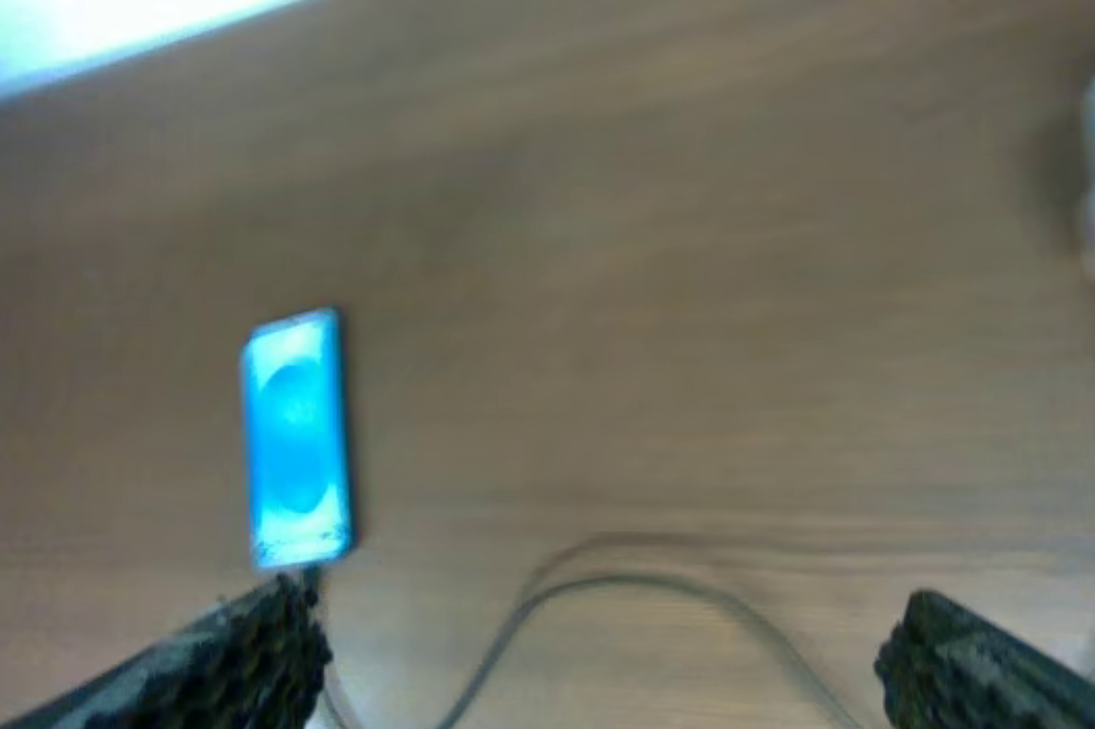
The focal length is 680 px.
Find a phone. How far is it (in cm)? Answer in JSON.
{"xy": [294, 352], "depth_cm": 45.0}
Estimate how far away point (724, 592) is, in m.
0.349
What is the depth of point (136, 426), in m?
0.500
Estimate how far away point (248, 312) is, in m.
0.483
